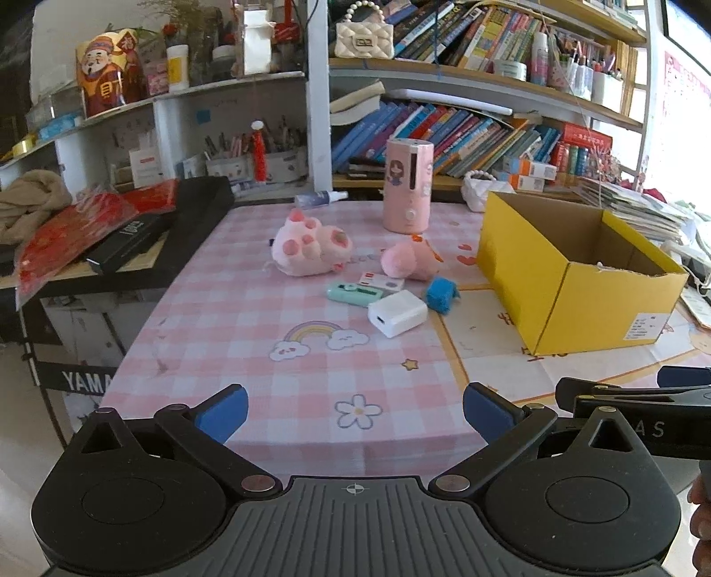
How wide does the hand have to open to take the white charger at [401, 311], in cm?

6.1 centimetres.

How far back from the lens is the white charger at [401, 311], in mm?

356 millimetres.

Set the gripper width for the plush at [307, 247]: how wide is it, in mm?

101 millimetres.

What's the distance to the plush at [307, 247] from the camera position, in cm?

42.0 centimetres.

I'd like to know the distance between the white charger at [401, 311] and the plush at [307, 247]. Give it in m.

0.152 metres.

